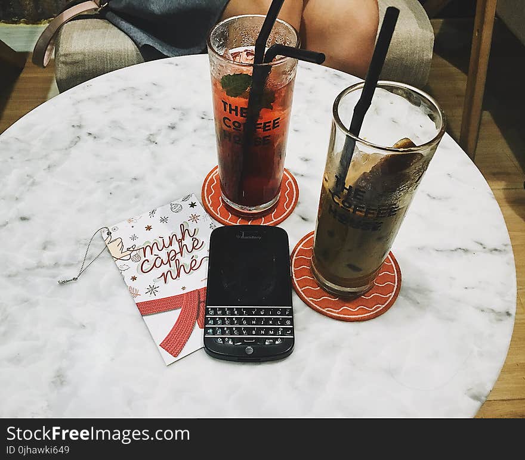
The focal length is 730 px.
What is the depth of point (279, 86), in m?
0.54
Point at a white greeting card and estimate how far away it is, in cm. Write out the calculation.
Location: (167, 271)
Edges: (158, 208), (176, 359)
Size in pixels = sqrt((176 - 158)^2 + (359 - 208)^2) = 152 px
Real size ≈ 12.2 cm
Depth = focal length * real size / size in pixels = 730 * 12.2 / 152 = 58.6 cm
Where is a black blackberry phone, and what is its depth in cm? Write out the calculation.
Location: (248, 294)
Edges: (248, 360), (249, 225)
Size in pixels = sqrt((249 - 248)^2 + (360 - 225)^2) = 135 px
Real size ≈ 10.3 cm
Depth = focal length * real size / size in pixels = 730 * 10.3 / 135 = 55.7 cm
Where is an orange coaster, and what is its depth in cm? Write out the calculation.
Location: (334, 303)
Edges: (292, 273), (394, 301)
Size in pixels = sqrt((394 - 292)^2 + (301 - 273)^2) = 106 px
Real size ≈ 8.3 cm
Depth = focal length * real size / size in pixels = 730 * 8.3 / 106 = 57.2 cm
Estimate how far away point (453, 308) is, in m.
0.56
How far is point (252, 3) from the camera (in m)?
0.86
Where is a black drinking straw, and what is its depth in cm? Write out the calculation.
Location: (366, 94)
Edges: (337, 192), (392, 6)
Size in pixels = sqrt((392 - 337)^2 + (192 - 6)^2) = 194 px
Real size ≈ 12.0 cm
Depth = focal length * real size / size in pixels = 730 * 12.0 / 194 = 45.2 cm
